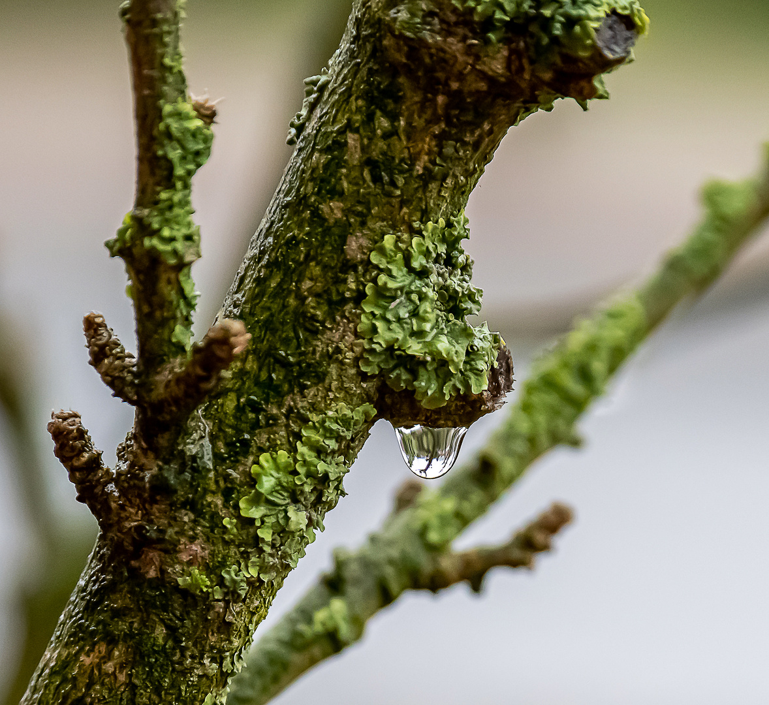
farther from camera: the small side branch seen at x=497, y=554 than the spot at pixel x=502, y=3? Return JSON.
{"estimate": true}
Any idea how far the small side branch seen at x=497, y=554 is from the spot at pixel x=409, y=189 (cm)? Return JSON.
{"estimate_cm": 4}
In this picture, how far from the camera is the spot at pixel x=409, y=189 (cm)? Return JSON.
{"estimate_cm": 7}
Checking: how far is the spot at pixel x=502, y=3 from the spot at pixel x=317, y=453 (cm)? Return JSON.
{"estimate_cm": 3}
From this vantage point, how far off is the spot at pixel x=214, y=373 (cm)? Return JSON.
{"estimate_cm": 6}
